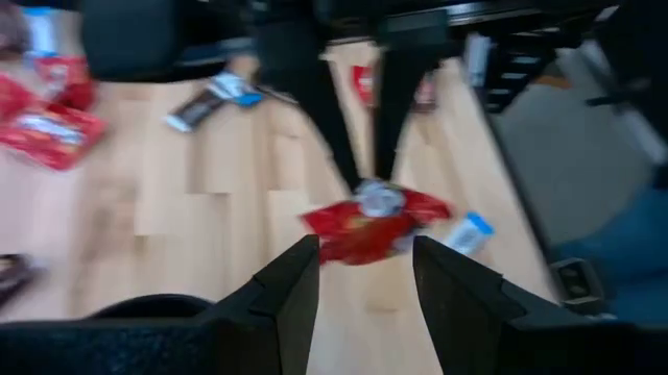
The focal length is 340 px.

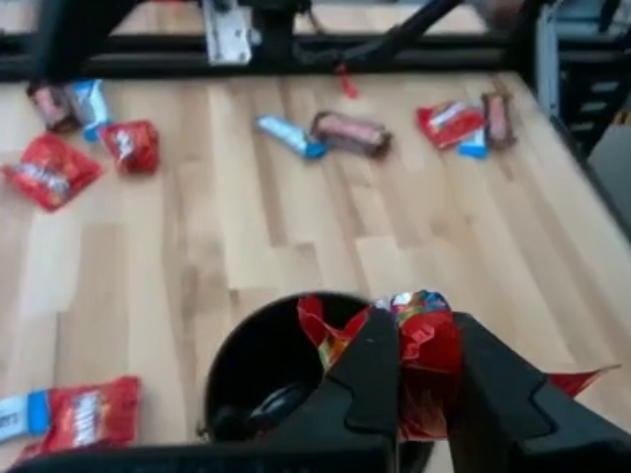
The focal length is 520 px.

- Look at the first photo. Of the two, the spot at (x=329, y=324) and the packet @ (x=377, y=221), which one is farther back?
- the spot at (x=329, y=324)
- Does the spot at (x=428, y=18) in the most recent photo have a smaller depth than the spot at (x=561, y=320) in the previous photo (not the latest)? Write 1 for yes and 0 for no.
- 0
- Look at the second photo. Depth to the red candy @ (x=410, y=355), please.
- 0.091m
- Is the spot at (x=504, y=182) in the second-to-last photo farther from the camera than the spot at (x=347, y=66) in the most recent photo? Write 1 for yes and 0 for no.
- 0
